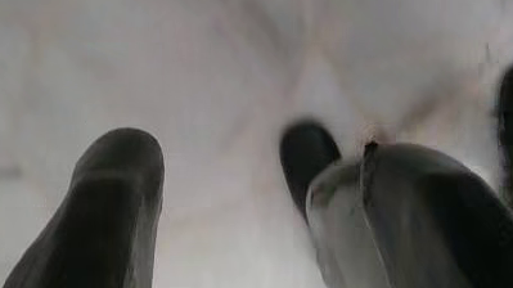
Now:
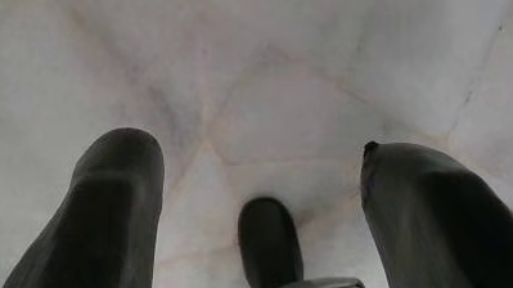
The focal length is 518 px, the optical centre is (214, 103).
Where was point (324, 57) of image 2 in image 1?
out of view
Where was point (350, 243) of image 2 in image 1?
[479, 128]
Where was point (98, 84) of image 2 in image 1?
[187, 7]
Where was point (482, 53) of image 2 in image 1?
out of view
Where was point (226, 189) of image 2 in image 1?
[341, 93]
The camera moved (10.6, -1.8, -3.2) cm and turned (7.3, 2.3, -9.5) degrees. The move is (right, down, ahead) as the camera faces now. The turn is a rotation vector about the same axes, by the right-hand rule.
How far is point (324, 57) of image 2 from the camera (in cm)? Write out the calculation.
Same point in image 1: out of view, so can't triangulate
Depth ≈ 66.7 cm
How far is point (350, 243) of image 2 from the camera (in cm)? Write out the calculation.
Same point in image 1: (479, 128)
Lens distortion: small
Without the rotation = (479, 128) rotated by (-7.3, -2.3, 9.5) degrees = (445, 236)
Parallax in x = 445 - 350 = 95 px
Pixels from centre = 445 - 214 = 231 px
Depth = (focal length × move right - pixels from centre × move ahead) / parallax = (518 × 10.6 - 231 × (-3.2)) / 95 = (5490.8 - (-739.2)) / 95 = 6230 / 95 = 65.6 cm
